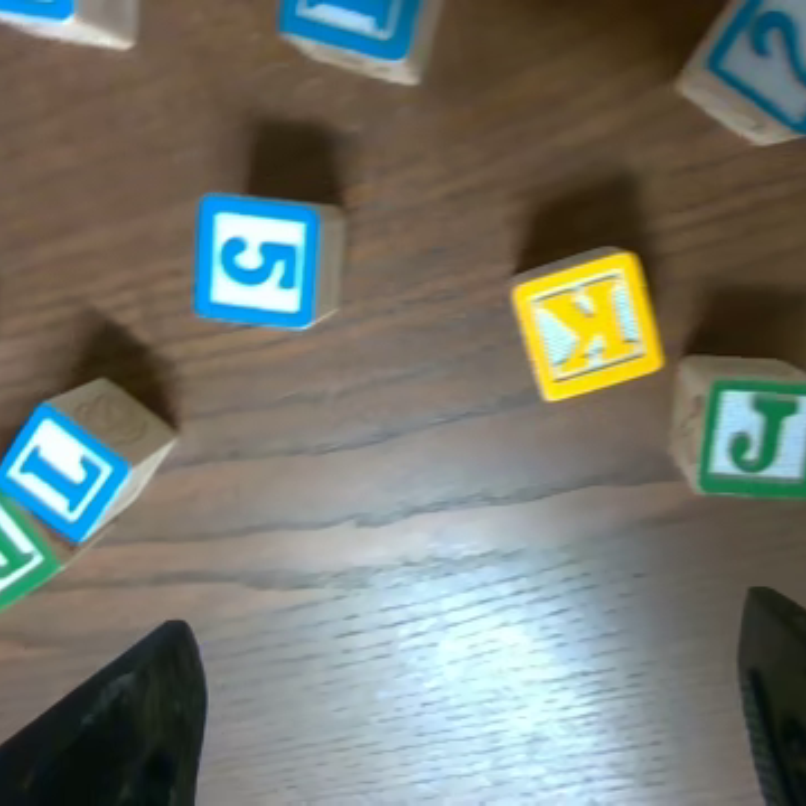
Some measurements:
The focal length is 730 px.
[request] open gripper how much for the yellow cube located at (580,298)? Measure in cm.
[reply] 3.1 centimetres
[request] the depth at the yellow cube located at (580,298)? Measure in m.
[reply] 0.174 metres
